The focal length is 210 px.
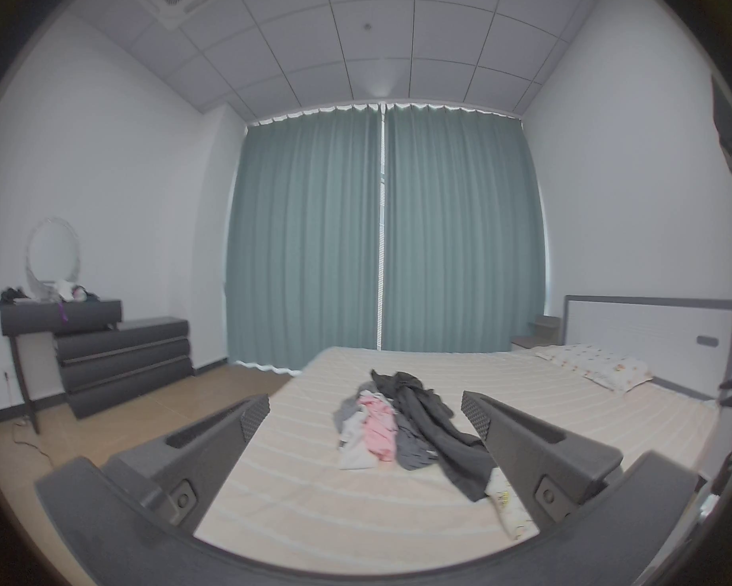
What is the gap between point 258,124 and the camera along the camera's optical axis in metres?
1.938

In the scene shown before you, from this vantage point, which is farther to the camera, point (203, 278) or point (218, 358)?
point (218, 358)

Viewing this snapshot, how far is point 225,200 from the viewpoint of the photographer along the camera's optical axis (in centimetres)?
186.0

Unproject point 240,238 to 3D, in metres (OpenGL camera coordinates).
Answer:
(-1.326, 0.578, -1.943)

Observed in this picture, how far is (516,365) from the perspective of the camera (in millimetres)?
1087

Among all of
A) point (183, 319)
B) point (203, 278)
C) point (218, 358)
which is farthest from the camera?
point (218, 358)

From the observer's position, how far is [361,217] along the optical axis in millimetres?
1808

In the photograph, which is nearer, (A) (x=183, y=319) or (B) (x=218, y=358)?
(A) (x=183, y=319)

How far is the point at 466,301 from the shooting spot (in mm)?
1743

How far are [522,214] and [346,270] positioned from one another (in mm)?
1815

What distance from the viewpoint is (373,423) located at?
512mm

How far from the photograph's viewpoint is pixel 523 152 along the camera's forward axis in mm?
1617

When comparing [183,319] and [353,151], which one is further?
[353,151]

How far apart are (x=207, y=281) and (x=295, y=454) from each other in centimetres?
196.2

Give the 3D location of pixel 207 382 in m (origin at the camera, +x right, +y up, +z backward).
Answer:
(-1.410, -0.795, -1.465)

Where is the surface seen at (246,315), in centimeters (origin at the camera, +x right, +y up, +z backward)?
(-123.2, -23.5, -194.1)

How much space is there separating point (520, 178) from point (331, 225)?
1.991 metres

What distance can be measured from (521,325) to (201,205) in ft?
10.886

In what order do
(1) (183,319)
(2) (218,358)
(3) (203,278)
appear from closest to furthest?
1. (1) (183,319)
2. (3) (203,278)
3. (2) (218,358)

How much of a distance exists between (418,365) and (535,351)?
93.5cm

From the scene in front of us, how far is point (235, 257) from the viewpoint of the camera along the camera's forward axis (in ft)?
6.387

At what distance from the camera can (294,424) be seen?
0.579 metres

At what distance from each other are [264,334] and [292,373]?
49.0 cm
